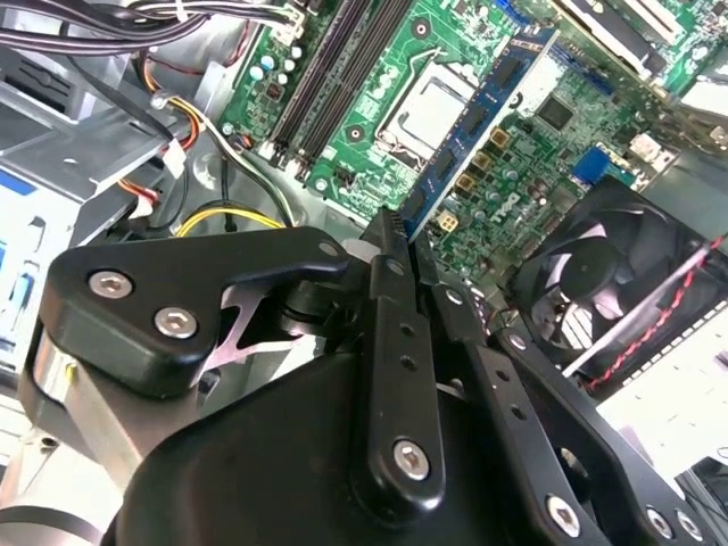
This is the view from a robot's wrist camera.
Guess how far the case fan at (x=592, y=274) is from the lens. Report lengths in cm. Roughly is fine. Approximately 24 cm.
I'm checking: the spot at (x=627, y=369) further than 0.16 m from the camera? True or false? True.
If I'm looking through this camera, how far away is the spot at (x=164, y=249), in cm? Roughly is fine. Approximately 9 cm.
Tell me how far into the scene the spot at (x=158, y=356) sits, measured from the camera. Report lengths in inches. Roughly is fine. Approximately 3 in.
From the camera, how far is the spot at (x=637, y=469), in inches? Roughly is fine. Approximately 4 in.
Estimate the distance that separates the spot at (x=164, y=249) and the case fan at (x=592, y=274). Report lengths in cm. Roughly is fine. Approximately 22 cm.
